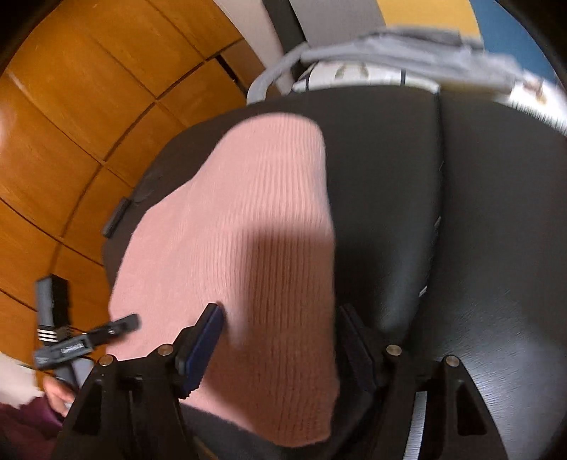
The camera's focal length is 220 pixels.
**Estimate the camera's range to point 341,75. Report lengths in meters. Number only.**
0.51

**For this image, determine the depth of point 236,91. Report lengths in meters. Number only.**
1.00

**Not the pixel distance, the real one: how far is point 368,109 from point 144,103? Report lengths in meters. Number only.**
1.00

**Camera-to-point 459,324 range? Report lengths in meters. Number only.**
0.10

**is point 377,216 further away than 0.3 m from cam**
No.

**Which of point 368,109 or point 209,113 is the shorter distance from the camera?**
point 368,109

